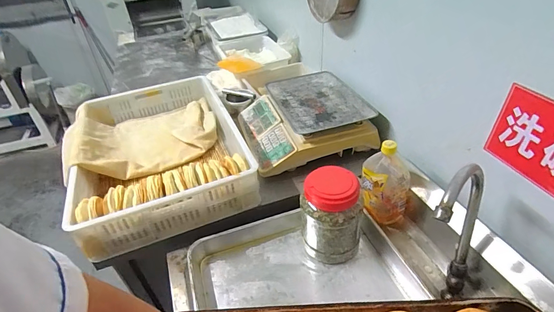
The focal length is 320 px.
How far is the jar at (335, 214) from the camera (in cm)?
66.9
